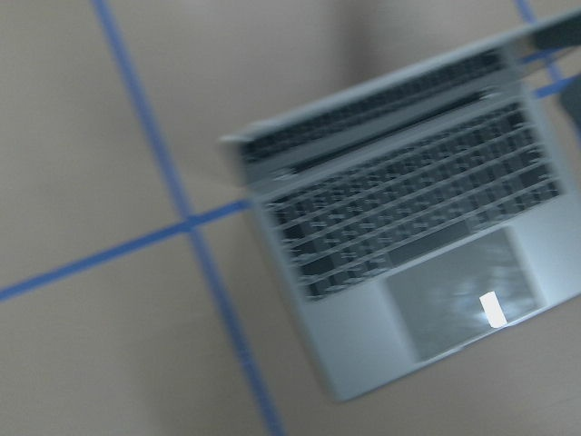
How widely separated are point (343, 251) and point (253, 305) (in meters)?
0.099

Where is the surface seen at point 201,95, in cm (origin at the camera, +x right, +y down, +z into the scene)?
(-8.5, -11.8, 40.2)

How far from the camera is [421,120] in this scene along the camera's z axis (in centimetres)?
41.4

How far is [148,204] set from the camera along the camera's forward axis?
1.288 ft

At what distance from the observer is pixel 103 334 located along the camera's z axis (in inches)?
15.09

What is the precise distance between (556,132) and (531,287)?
0.528 ft

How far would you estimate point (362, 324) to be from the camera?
399mm

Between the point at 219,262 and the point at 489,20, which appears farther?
the point at 489,20

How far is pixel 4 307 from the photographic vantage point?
0.379 m

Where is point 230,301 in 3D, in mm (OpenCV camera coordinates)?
(-56, 76, 393)

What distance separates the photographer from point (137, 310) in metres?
0.387

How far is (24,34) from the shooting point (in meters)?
0.393

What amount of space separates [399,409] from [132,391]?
0.249 meters

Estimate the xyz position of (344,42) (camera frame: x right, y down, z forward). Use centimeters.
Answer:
(5.3, -17.5, 41.6)

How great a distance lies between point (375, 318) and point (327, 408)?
9.5 centimetres

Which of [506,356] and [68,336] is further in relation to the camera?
[506,356]

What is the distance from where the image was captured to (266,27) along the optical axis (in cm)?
41.1

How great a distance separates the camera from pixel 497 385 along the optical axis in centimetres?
40.6

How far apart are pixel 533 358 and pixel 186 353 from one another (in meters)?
0.334

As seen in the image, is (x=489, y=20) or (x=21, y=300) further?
(x=489, y=20)

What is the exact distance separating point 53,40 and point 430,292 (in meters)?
0.431
